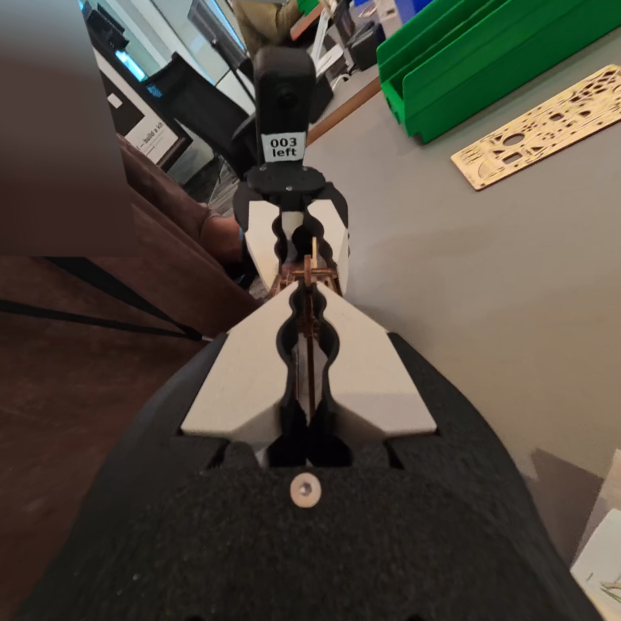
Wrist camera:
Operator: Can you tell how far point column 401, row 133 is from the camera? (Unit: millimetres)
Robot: 466 mm.
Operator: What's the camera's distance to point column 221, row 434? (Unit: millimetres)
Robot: 63 mm.
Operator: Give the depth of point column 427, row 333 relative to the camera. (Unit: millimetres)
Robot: 255 mm.
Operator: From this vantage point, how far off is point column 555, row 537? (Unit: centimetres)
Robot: 15.0 cm.
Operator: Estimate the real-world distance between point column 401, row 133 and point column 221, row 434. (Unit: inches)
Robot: 22.1 in.
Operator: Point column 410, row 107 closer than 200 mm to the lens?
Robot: No.
